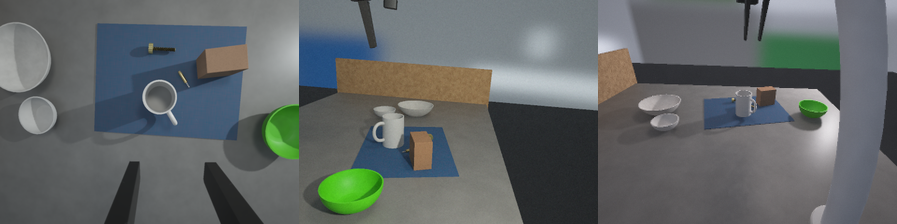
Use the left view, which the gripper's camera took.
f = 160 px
Input: Is the spot at column 121, row 88 more than 0.8 m from where the picture was taken? Yes or no?
Output: no
Input: Guess how far the bolt at column 158, row 48 is from the lens.
Output: 0.376 m
Input: Tell me which of the spot at column 33, row 201 and the box at column 222, row 61 is more distant from the lens.
Output: the spot at column 33, row 201
Input: How far away from the viewer does the bowl at column 282, row 131 sit?
Output: 0.383 m
Input: How distant is the mug at column 160, row 98 from the bowl at column 282, row 131?
Output: 0.307 m
